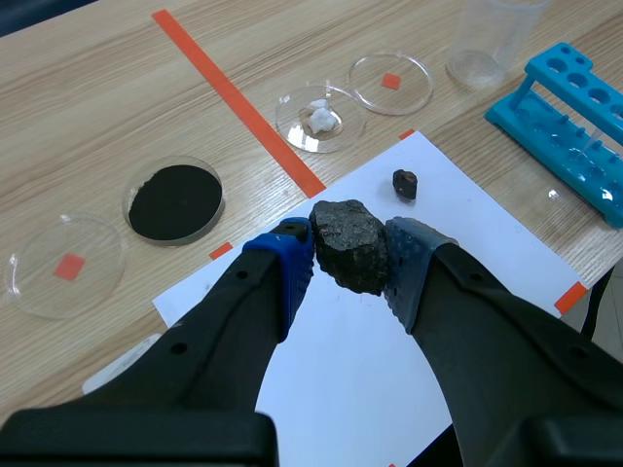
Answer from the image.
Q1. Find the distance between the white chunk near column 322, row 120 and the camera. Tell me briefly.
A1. 14.5 inches from the camera.

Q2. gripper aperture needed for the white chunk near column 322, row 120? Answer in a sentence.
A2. I'd estimate 1.0 inches.

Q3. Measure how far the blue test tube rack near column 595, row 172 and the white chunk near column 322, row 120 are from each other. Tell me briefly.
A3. About 10.1 inches, straight-line.

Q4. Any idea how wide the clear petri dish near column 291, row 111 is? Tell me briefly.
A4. About 3.5 inches, judging by the image.

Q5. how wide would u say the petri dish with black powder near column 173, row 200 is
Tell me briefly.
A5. Roughly 3.5 inches.

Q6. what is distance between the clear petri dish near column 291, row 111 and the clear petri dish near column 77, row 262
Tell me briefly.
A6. ~9.4 inches

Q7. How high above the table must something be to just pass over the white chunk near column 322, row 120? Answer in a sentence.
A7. Its top is 0.6 inches up.

